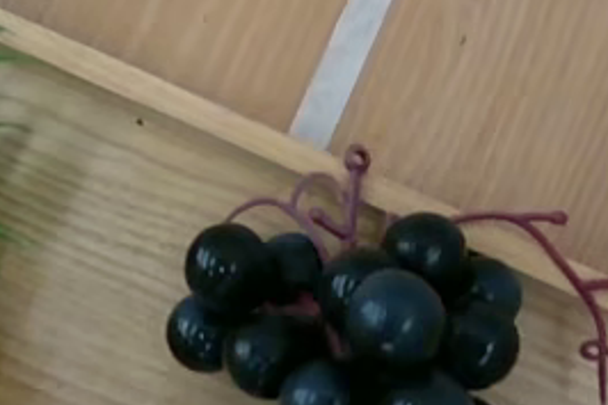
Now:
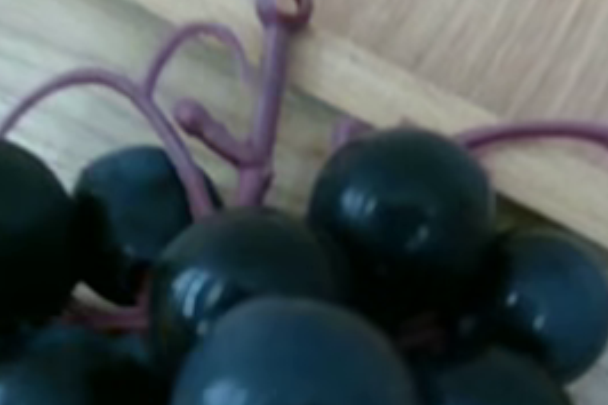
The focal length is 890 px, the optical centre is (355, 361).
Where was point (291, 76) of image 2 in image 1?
[360, 195]
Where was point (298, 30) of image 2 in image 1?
[363, 172]
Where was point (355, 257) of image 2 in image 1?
[408, 272]
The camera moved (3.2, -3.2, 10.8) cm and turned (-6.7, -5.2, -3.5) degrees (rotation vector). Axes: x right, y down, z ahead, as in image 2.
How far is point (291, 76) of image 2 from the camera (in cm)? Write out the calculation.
Match in image 1: (360, 195)
Lens distortion: small
Without the rotation = (360, 195) rotated by (6.7, 5.2, 3.5) degrees = (456, 86)
Disparity in x = 456 − 291 = 165 px
Pixels from centre = 456 − 355 = 101 px
Depth = (focal length × move right − pixels from centre × move ahead) ÷ disparity = (890 × 3.2 − 101 × 10.8) ÷ 165 = (2848 − 1090.8) ÷ 165 = 1757.2 ÷ 165 = 10.6 cm
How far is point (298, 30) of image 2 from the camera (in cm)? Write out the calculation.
Match in image 1: (363, 172)
Lens distortion: small
Without the rotation = (363, 172) rotated by (6.7, 5.2, 3.5) degrees = (461, 62)
Disparity in x = 461 − 298 = 163 px
Pixels from centre = 461 − 355 = 106 px
Depth = (focal length × move right − pixels from centre × move ahead) ÷ disparity = (890 × 3.2 − 106 × 10.8) ÷ 163 = (2848 − 1144.8) ÷ 163 = 1703.2 ÷ 163 = 10.4 cm
